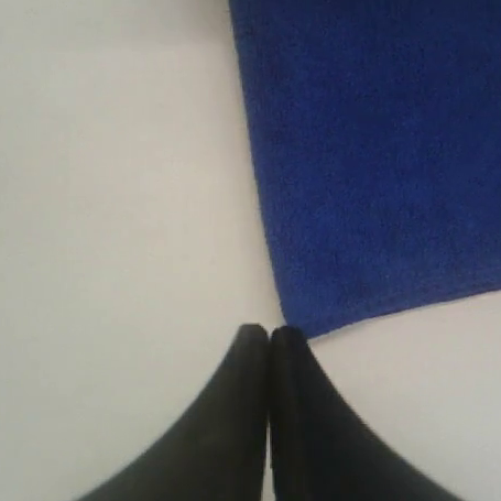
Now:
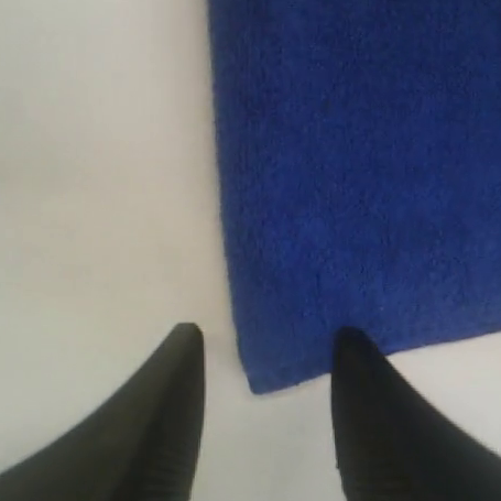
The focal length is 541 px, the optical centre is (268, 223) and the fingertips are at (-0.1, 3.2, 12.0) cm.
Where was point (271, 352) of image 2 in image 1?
[305, 311]
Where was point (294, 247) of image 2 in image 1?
[315, 233]
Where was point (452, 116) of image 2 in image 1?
[427, 129]
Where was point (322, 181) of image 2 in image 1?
[331, 185]
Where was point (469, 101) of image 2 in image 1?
[440, 117]
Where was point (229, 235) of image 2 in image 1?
[267, 227]
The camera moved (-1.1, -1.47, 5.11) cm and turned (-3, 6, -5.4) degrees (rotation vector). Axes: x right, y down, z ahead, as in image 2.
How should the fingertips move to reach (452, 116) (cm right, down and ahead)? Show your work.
In image 1: (427, 129)
Lens distortion: small
Without the rotation = (427, 129) rotated by (3, -6, 5.4) degrees = (378, 115)
Parallax in x = 378 - 452 = -74 px
Pixels from centre = 378 - 268 = 110 px
Depth = (focal length * move right - pixels from centre * move ahead) / parallax = (541 * (-1.1) - 110 * 5.11) / (-74) = (-595.1 - 562.1) / (-74) = -1157.2 / (-74) = 15.6 cm
Right of the camera = (x - centre x) * depth / focal length = (452 - 268) * 15.6 / 541 = 5.3 cm
Down from the camera = (y - centre y) * depth / focal length = (116 - 223) * 15.6 / 541 = -3.1 cm
Offset = (right, down, depth) - fingertips = (5.3, -3.1, 15.6) - (-0.1, 3.2, 12.0) = (5.4, -6.3, 3.6) cm
Between the fingers? no
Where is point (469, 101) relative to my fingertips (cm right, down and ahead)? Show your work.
In image 1: (440, 117)
Lens distortion: small
Without the rotation = (440, 117) rotated by (3, -6, 5.4) degrees = (391, 105)
Parallax in x = 391 - 469 = -78 px
Pixels from centre = 391 - 268 = 123 px
Depth = (focal length * move right - pixels from centre * move ahead) / parallax = (541 * (-1.1) - 123 * 5.11) / (-78) = (-595.1 - 628.53) / (-78) = -1223.63 / (-78) = 15.7 cm
Right of the camera = (x - centre x) * depth / focal length = (469 - 268) * 15.7 / 541 = 5.8 cm
Down from the camera = (y - centre y) * depth / focal length = (101 - 223) * 15.7 / 541 = -3.5 cm
Offset = (right, down, depth) - fingertips = (5.8, -3.5, 15.7) - (-0.1, 3.2, 12.0) = (5.9, -6.7, 3.7) cm
Between the fingers? no
